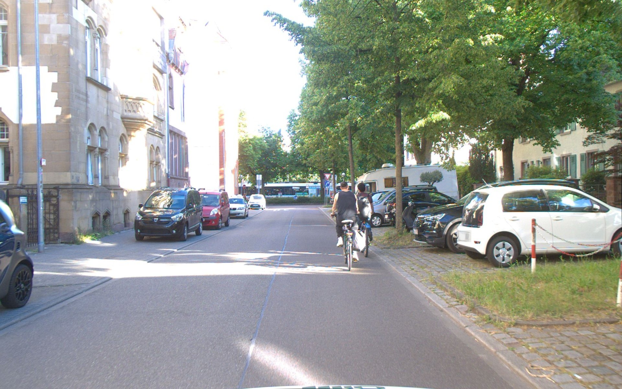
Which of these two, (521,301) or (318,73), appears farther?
(318,73)

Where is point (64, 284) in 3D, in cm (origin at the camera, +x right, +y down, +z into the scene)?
(-441, 155, 919)

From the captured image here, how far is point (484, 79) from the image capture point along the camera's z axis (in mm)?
14192

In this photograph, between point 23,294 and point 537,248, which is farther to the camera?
point 537,248

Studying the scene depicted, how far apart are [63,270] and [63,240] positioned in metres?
6.52

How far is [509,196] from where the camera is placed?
33.5 feet

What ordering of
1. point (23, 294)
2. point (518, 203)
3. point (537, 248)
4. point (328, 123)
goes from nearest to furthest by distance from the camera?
point (23, 294) < point (537, 248) < point (518, 203) < point (328, 123)

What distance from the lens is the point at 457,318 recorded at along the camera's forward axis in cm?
660

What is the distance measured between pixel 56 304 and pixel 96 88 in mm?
13065

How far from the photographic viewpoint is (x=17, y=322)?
666 cm

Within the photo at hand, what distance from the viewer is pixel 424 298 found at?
25.5ft

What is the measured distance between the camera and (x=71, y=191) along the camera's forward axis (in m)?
16.8

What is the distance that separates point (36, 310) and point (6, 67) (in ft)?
42.1

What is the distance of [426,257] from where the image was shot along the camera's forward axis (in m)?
11.7

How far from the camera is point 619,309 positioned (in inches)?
241

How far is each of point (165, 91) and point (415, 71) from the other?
1922 cm

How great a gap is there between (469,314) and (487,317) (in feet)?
1.15

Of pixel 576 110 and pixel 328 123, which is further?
pixel 328 123

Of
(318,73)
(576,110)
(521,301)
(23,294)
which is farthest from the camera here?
(576,110)

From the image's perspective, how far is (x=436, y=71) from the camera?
1638cm

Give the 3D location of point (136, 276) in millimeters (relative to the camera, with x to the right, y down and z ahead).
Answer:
(-3470, 1563, 10083)

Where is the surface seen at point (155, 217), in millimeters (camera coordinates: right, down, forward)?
(-5357, 823, 17427)

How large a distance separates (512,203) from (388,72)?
879cm
